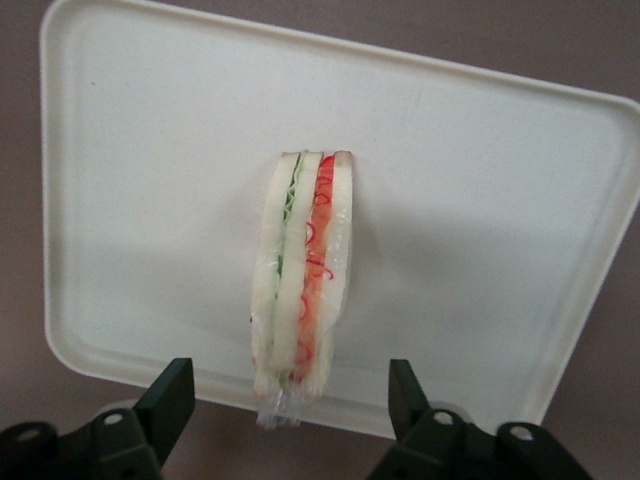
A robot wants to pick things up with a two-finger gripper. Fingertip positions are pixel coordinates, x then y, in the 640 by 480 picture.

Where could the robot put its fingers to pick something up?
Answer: [[242, 268], [363, 283]]

